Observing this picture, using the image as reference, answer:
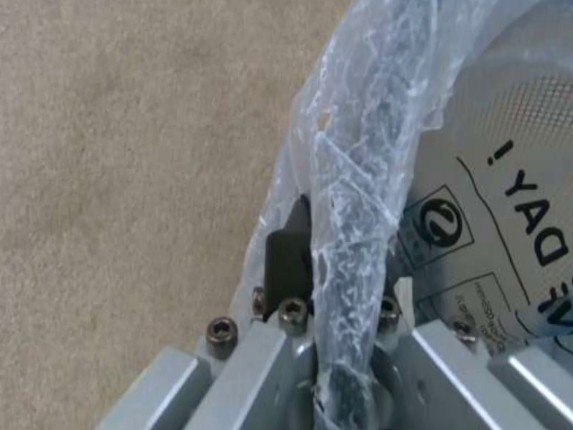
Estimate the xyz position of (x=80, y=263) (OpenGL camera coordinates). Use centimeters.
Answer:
(-22.2, -3.9, -37.5)

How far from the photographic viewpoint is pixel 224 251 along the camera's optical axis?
1.324 ft

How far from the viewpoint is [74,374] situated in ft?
1.157

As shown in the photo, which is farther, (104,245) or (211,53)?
(211,53)

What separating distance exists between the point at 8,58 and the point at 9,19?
0.043m

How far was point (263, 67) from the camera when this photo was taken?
471 millimetres

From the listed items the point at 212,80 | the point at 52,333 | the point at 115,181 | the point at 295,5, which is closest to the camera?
the point at 52,333

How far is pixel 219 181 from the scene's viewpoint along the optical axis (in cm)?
42.0

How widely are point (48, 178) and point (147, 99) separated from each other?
0.127 meters

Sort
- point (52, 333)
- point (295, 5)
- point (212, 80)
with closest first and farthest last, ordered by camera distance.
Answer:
point (52, 333) → point (212, 80) → point (295, 5)

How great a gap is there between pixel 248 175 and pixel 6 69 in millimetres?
296

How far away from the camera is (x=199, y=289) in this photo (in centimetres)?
39.1

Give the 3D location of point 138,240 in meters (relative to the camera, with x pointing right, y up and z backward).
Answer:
(-0.164, -0.021, -0.390)

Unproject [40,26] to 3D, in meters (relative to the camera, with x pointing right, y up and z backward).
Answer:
(-0.300, 0.172, -0.429)

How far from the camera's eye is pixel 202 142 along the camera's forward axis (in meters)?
0.427

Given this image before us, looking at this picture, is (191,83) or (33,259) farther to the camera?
(191,83)

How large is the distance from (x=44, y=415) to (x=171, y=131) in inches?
10.17

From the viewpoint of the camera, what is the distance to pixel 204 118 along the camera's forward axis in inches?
17.13

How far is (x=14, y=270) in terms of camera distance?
1.190 ft

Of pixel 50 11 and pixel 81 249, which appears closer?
pixel 81 249

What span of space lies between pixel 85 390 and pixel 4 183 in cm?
19.3

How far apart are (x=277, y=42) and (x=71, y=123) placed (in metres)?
0.267

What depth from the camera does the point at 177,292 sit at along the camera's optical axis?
386mm
